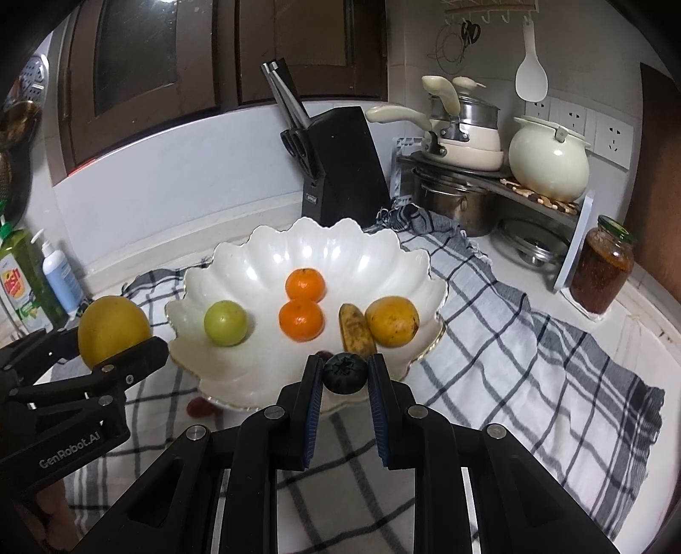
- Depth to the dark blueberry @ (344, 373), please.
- 0.115 m
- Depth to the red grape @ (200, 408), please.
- 0.201 m
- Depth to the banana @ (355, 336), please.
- 0.242 m
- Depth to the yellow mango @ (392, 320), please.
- 0.231 m
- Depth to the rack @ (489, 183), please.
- 0.361 m
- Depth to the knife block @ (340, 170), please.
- 0.400 m
